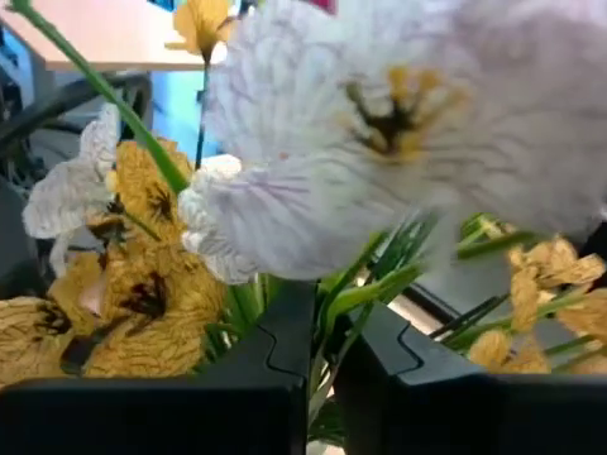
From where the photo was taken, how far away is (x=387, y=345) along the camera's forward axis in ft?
0.224

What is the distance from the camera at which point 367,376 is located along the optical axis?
7.0 centimetres

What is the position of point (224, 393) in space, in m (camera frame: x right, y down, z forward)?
(-0.007, 0.014, 0.034)

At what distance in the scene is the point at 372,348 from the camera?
0.068 meters

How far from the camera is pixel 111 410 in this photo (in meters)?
0.033

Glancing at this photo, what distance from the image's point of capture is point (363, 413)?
2.85 inches

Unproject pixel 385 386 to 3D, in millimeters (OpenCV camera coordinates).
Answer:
(12, 23, 61)

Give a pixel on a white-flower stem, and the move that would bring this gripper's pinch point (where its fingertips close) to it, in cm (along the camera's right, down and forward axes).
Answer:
(359, 297), offset (0.6, -0.3, -2.2)

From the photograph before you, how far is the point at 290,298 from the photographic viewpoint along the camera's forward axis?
8.7cm

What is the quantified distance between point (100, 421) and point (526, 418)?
0.119 feet

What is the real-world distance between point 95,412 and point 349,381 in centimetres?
5.6

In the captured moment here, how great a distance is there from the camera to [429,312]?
517 millimetres

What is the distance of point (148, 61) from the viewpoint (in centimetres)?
112.9

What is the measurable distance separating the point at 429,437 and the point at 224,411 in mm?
27
